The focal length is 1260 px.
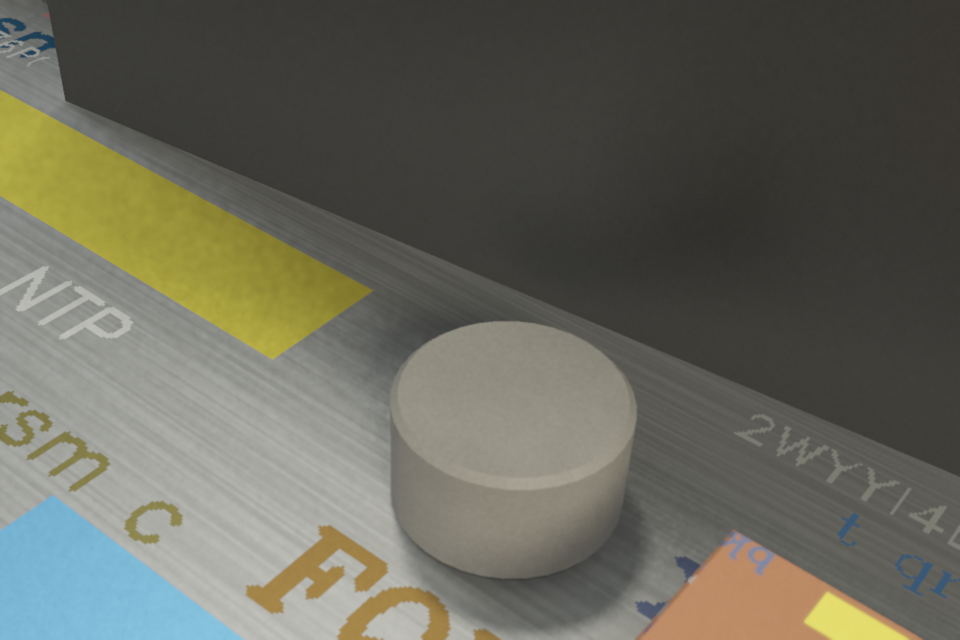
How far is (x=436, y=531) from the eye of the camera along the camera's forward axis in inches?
8.36

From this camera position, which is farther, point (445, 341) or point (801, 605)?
point (445, 341)

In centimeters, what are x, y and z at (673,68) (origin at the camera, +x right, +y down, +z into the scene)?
(3.5, -4.5, 22.7)

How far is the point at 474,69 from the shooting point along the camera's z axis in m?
0.25

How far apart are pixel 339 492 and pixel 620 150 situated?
0.277 ft

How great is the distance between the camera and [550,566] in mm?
213

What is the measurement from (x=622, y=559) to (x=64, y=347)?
0.12m

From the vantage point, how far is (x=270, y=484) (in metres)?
0.23

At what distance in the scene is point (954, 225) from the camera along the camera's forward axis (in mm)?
213

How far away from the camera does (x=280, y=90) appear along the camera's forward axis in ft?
0.94

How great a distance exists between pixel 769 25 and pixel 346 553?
0.12 m

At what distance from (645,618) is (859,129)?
0.09 meters

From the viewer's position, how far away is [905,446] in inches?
9.55

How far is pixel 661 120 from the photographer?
0.770ft

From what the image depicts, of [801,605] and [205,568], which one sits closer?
[801,605]

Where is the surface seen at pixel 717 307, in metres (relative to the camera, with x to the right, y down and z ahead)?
(0.047, -0.002, 0.250)
